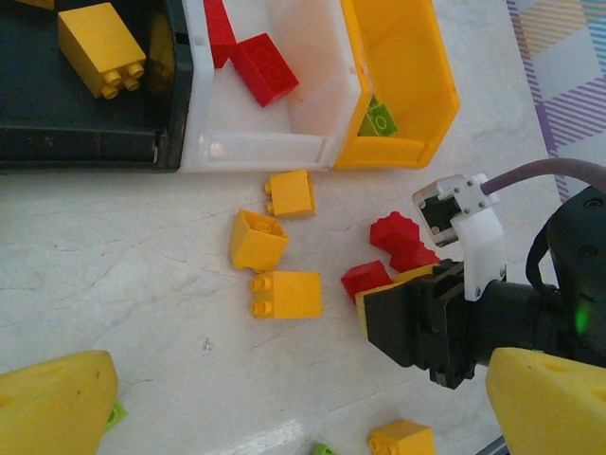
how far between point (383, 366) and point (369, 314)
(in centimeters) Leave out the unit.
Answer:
8.0
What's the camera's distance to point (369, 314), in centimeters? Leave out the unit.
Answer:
27.3
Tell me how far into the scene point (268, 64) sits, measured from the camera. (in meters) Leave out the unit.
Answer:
0.294
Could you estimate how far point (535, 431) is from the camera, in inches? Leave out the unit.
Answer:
3.0
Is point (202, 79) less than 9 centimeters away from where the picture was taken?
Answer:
no
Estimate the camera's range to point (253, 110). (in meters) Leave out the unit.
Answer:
0.303
